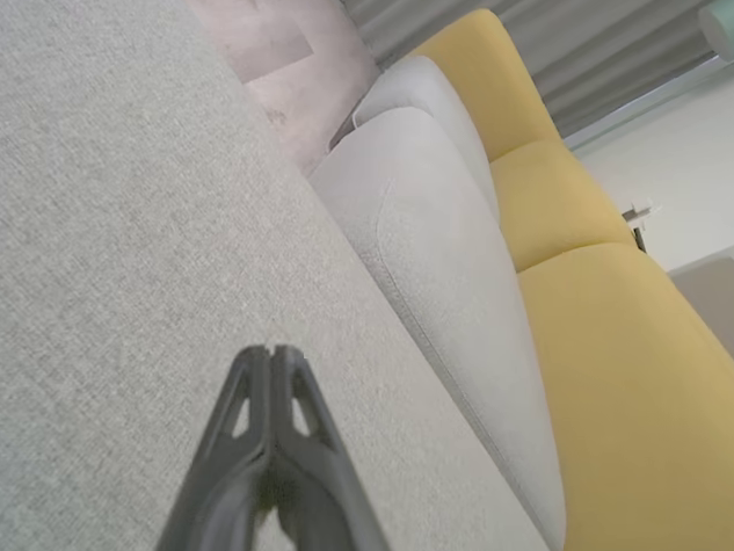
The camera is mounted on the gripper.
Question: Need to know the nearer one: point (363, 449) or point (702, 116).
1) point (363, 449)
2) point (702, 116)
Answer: 1)

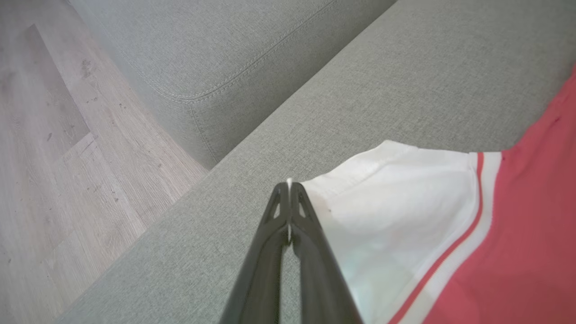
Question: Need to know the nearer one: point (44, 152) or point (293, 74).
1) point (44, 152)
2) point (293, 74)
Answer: 2)

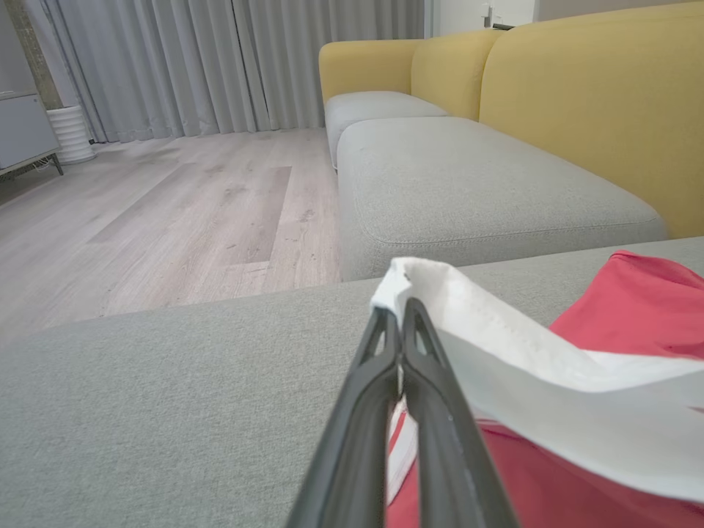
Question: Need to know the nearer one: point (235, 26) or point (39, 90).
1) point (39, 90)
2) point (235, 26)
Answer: 1)

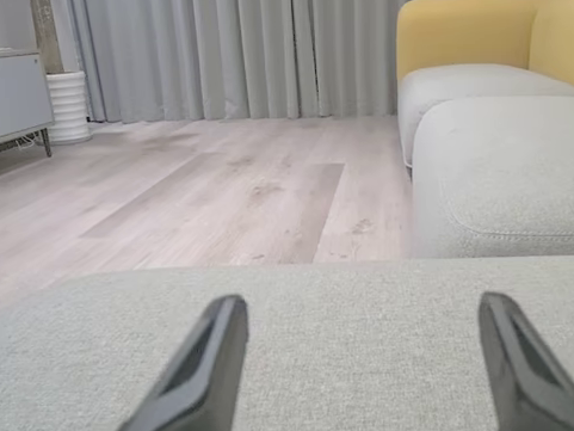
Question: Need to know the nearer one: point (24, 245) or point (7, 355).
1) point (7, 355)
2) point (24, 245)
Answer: 1)

